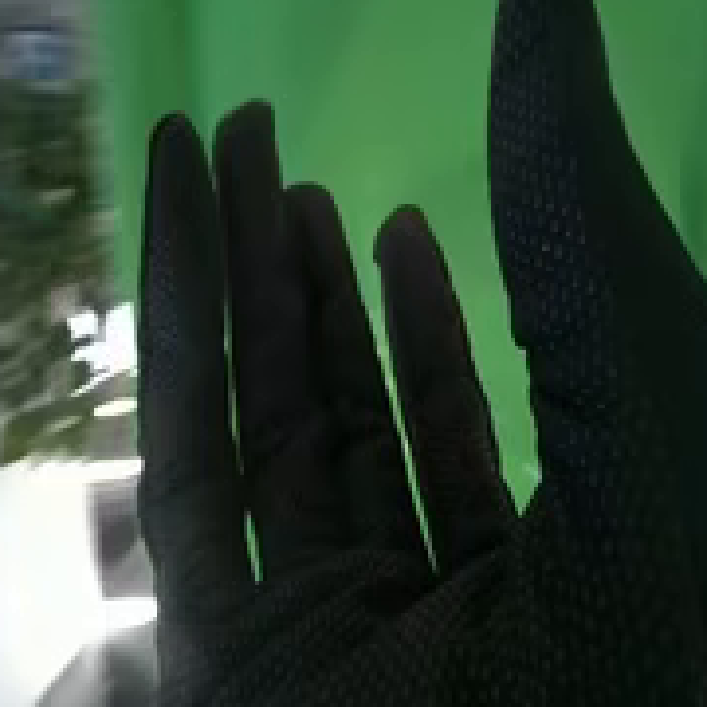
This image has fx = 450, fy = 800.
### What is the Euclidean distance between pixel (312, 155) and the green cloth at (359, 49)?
~0.07 m.

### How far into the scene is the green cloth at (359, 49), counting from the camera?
~0.42 m.

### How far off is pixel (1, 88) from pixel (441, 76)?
~2.90 m.

